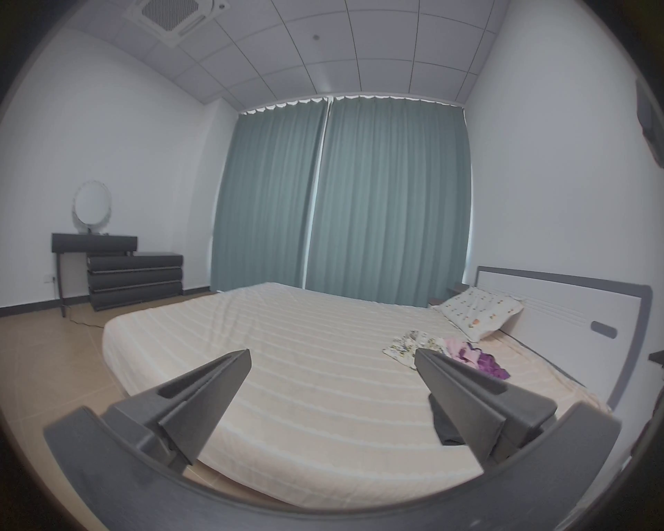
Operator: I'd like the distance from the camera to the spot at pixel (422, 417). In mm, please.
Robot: 357 mm
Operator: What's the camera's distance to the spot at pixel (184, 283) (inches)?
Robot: 79.0 in
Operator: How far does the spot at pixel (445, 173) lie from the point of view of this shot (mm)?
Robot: 1665 mm
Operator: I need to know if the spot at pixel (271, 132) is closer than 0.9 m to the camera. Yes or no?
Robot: no
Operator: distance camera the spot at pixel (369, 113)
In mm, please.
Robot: 1793 mm
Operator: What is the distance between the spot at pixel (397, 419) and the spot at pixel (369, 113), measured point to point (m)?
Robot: 2.728 m
